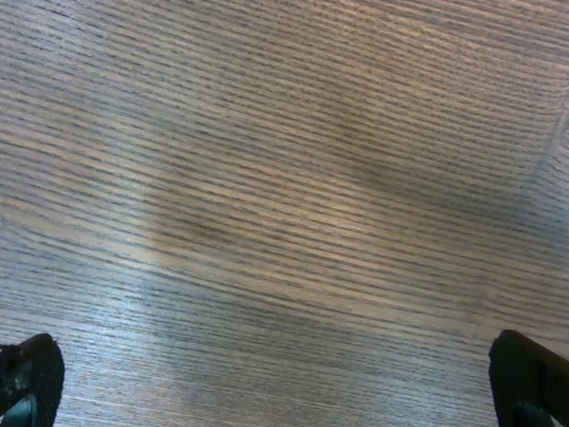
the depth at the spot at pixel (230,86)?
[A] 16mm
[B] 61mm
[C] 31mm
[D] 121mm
D
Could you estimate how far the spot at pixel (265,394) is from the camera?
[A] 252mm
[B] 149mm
B
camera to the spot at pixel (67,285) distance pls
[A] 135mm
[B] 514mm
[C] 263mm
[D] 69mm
A
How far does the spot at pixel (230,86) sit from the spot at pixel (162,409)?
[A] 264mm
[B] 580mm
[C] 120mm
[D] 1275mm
C
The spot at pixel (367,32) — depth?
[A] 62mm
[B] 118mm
B
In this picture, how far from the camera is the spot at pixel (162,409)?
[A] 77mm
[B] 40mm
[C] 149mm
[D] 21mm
C
